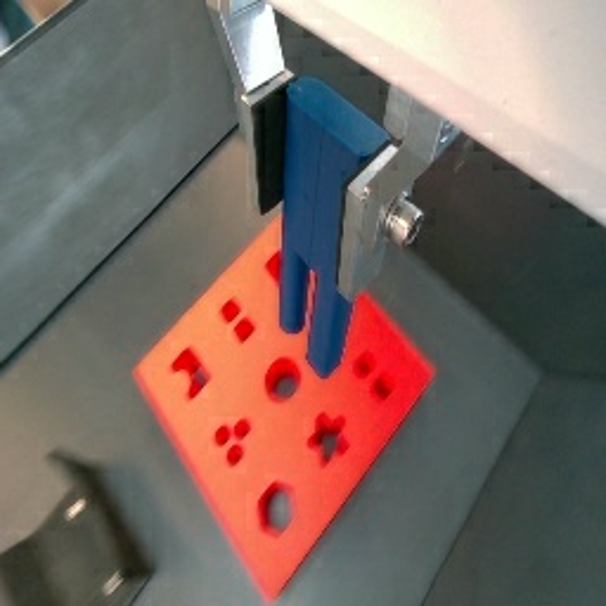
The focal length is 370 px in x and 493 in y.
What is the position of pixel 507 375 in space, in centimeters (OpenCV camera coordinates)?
(24.6, 6.3, 42.5)

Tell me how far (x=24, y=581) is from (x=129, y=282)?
0.27m

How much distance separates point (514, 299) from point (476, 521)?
0.18m

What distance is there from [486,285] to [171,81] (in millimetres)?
471

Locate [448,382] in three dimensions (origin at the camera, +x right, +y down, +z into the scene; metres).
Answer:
(0.177, 0.069, 0.428)

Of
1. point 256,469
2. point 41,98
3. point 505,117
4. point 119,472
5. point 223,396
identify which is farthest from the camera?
point 41,98

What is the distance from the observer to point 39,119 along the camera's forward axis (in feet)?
1.52

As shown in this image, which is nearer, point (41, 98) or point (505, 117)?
point (505, 117)

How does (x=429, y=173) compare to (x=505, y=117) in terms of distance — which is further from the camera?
(x=429, y=173)

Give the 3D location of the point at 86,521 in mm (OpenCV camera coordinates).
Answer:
(-227, 178, 396)

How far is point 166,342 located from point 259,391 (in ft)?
0.38

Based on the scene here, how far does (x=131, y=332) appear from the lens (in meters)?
0.48

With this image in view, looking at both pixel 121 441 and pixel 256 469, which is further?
pixel 121 441

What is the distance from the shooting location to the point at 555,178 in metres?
0.06

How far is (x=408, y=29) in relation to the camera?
7.0 cm

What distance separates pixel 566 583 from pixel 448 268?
0.26 metres

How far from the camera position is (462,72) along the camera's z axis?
0.07m

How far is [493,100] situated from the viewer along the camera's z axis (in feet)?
0.21

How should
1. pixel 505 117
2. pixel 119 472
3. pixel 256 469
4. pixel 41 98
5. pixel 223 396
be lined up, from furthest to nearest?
pixel 41 98 > pixel 119 472 > pixel 223 396 > pixel 256 469 > pixel 505 117

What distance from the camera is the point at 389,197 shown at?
10.7cm

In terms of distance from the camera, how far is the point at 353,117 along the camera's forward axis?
4.73 inches

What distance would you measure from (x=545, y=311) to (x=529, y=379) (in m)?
0.07

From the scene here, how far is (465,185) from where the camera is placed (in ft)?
1.29
